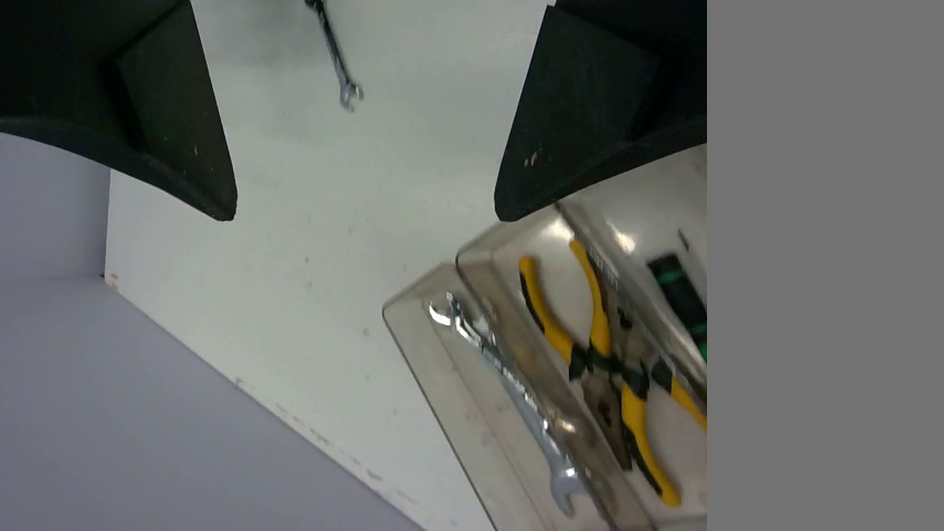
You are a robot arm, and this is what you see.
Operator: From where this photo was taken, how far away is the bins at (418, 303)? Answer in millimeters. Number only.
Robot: 397
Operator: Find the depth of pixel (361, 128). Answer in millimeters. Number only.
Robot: 427
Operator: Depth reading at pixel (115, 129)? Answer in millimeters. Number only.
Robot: 73
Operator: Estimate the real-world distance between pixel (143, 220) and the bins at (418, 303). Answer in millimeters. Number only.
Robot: 548
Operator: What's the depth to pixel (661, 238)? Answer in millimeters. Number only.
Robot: 279
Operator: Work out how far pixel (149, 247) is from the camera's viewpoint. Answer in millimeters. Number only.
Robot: 724
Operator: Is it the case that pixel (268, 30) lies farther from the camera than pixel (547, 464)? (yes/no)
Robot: Yes
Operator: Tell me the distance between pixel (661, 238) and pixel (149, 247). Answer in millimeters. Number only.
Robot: 701
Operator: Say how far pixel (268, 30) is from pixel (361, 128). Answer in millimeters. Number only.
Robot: 191
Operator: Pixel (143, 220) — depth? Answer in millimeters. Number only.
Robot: 735
